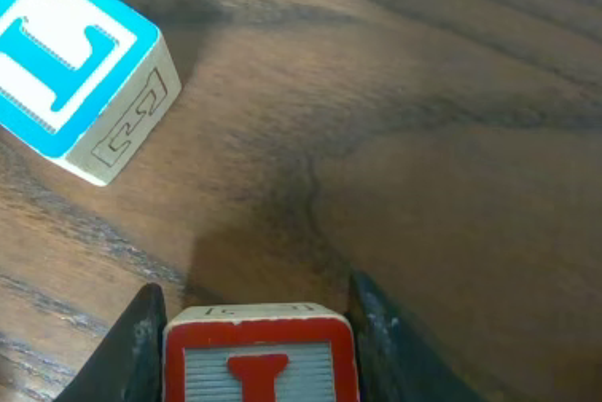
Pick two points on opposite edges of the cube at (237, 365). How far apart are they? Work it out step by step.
True size ≈ 2.9 cm
Opposite edges: (164, 365), (354, 365)
Size in the image = 354 - 164 = 190 px
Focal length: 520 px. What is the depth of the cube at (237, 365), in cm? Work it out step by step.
Distance from the camera = focal length * true size / size in the image = 520 * 2.9 / 190 = 7.9 cm
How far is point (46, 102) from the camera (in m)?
0.090
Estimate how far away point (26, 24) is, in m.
0.093
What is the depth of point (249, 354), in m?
0.078
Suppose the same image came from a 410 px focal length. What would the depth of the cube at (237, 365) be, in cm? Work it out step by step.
Distance from the camera = focal length * true size / size in the image = 410 * 2.9 / 190 = 6.3 cm
